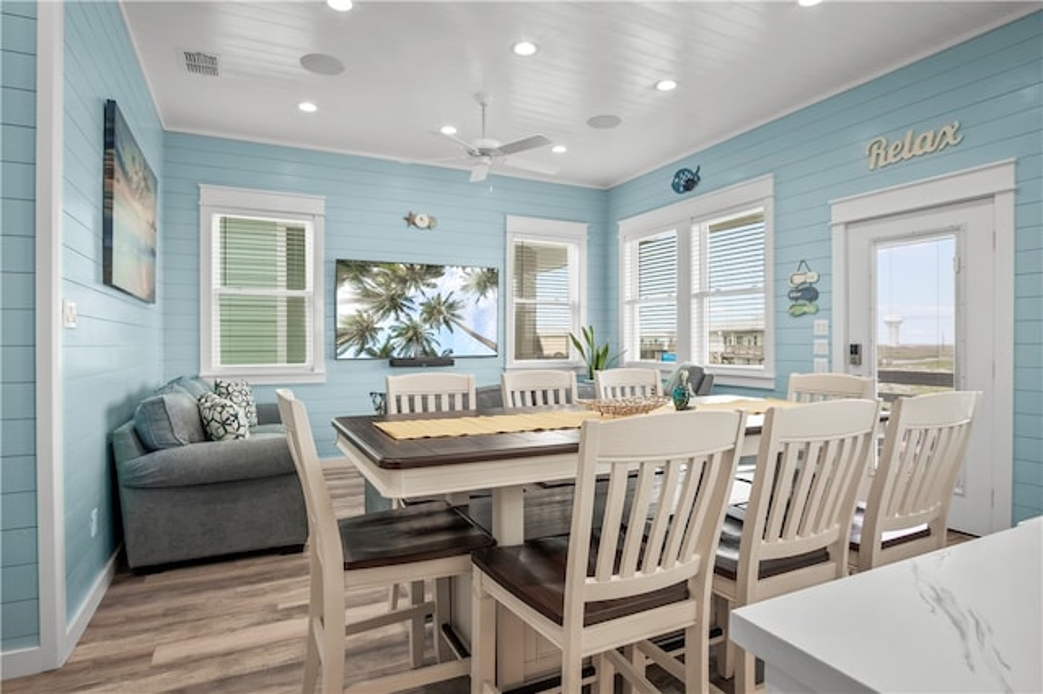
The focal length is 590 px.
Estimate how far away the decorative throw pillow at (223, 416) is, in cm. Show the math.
Endpoints: (199, 416), (247, 416)
Real size ≈ 27.8 cm
Size in pixels = 247 − 199 = 48 px
Distance = focal length × real size / size in pixels = 590 × 27.8 / 48 = 341.7 cm
